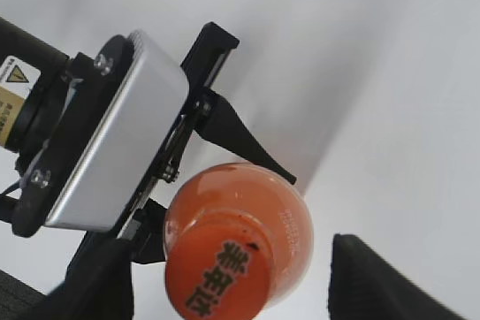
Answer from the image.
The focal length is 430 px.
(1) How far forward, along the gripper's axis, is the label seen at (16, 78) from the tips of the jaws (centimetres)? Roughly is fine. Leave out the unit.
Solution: 10
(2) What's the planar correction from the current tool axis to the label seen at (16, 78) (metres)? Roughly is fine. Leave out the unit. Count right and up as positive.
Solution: -0.09, 0.03
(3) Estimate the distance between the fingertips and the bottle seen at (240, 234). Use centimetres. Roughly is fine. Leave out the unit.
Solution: 1
